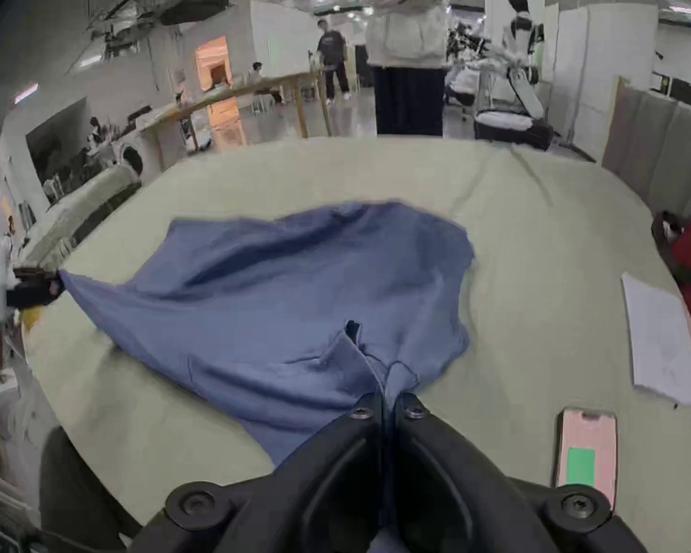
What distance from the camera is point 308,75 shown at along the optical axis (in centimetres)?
151.3

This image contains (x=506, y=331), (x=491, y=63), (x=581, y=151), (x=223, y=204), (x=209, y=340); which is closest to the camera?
(x=506, y=331)

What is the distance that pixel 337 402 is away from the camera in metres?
0.21

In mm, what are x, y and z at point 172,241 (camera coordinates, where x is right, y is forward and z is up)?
(-390, 525, 77)

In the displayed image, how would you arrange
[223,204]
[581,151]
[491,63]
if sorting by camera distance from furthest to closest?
[491,63] → [581,151] → [223,204]

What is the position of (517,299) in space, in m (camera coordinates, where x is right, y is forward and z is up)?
(0.227, 0.306, -0.031)

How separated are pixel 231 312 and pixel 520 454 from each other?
1.270 ft

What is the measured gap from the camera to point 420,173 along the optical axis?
0.62m

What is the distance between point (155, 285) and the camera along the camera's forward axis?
423 mm

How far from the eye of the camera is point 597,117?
1.50 m

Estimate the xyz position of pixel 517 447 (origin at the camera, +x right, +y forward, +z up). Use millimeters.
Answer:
(158, 185, -166)

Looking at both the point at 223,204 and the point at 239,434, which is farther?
the point at 223,204

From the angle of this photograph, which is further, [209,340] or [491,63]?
[491,63]

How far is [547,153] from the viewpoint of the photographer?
0.71m

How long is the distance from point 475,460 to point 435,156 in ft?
2.62

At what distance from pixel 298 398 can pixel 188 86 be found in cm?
853.9

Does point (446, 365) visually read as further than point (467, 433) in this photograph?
Yes

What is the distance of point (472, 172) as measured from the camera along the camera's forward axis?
603mm

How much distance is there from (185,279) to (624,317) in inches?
27.30

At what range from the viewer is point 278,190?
650mm

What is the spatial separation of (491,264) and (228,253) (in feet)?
1.36

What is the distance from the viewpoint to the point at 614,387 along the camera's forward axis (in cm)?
18.4

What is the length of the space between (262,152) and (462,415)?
107.2cm
